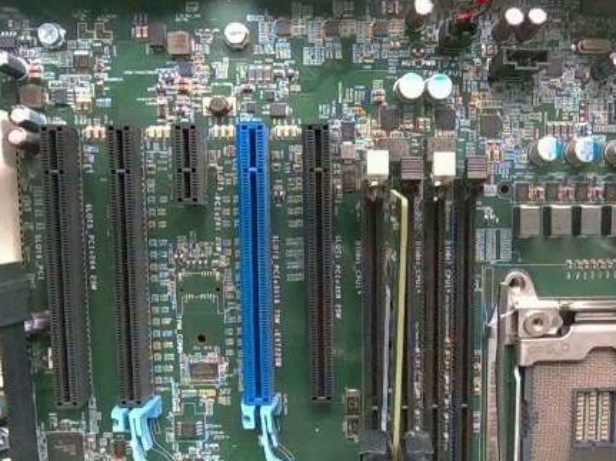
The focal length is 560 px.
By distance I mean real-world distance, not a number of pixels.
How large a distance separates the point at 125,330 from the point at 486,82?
0.479ft

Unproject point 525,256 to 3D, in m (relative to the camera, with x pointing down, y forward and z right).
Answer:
(0.009, 0.188, 0.075)

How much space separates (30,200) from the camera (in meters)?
0.193

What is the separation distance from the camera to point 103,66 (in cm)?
19.1

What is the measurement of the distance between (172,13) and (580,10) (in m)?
0.135

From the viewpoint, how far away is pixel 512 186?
188 mm

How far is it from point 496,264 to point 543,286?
1.8 centimetres

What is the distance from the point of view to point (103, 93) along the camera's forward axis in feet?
0.627

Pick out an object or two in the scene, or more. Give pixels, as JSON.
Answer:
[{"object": "ram", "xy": [399, 330]}]

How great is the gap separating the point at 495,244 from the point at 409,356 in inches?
1.90

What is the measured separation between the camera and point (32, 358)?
194 mm

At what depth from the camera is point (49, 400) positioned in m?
0.195

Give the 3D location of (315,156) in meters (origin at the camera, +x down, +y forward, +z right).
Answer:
(-0.024, 0.182, 0.003)

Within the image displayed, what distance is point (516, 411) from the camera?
187 mm

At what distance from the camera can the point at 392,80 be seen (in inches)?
7.42
